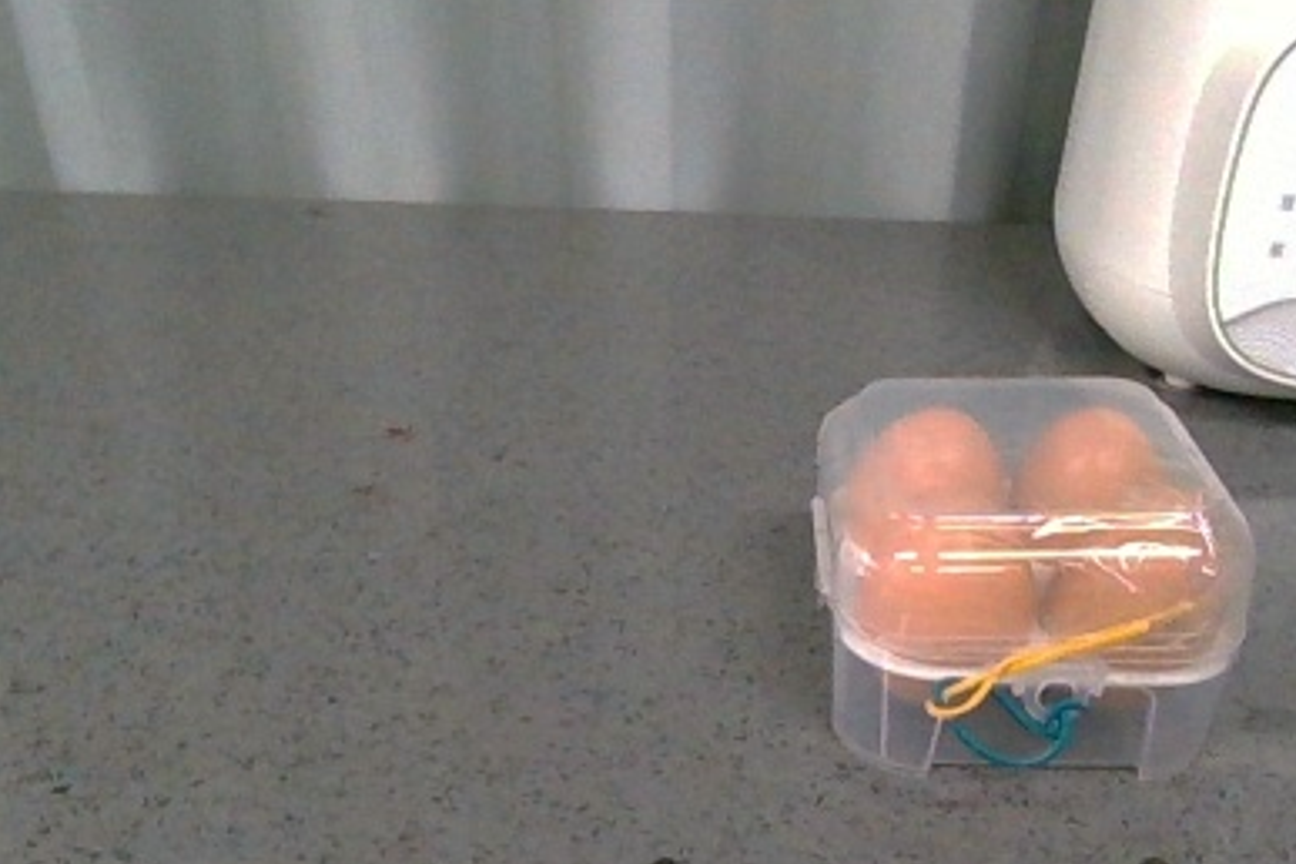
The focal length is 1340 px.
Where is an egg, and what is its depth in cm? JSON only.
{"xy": [942, 587], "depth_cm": 30.2}
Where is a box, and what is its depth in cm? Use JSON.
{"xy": [1029, 537], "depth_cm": 30.1}
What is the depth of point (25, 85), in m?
0.683
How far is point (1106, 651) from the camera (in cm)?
30.5
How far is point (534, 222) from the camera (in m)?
0.700
